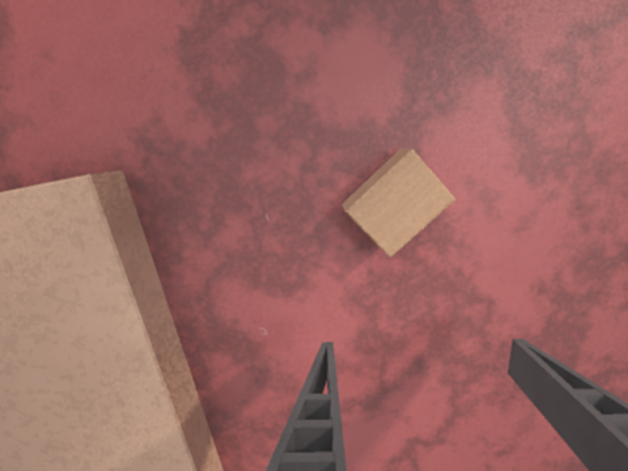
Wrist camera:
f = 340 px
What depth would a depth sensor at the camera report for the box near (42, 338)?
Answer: 12 centimetres.
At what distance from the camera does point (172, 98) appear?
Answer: 12 centimetres.
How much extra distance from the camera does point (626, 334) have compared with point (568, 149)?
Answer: 2 centimetres.
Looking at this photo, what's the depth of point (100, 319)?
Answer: 12 centimetres.
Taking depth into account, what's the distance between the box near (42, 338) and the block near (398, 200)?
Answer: 13 centimetres.
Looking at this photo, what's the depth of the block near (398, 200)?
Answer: 12 centimetres.
